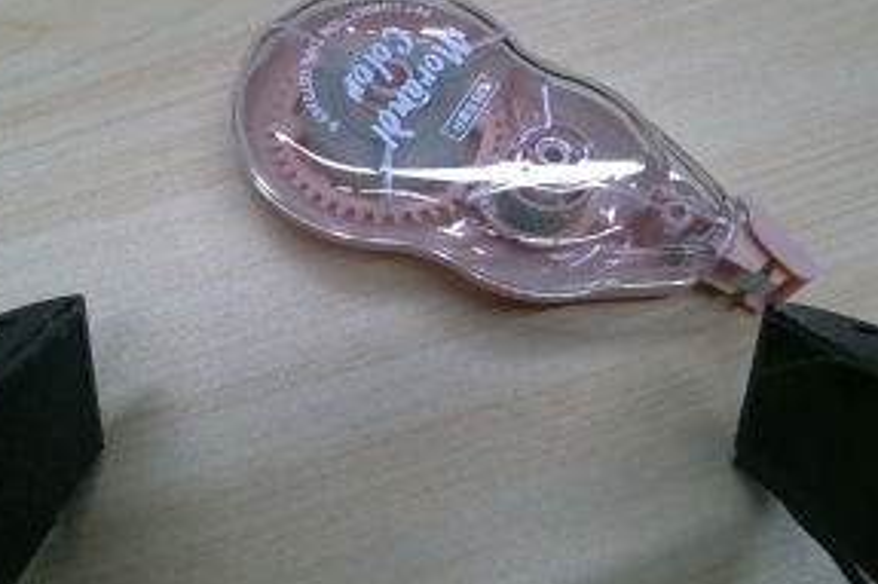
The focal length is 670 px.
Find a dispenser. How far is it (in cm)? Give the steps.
Pixel: (481, 154)
Opposite edges: (240, 70), (800, 246)
Span in the image = √((800 − 240)² + (246 − 70)²) = 587 px
Real span ≈ 9.3 cm
Depth = focal length × real span ÷ span in the image = 670 × 9.3 ÷ 587 = 10.6 cm
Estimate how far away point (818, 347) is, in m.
0.073
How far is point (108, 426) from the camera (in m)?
0.101
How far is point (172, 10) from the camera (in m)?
0.139
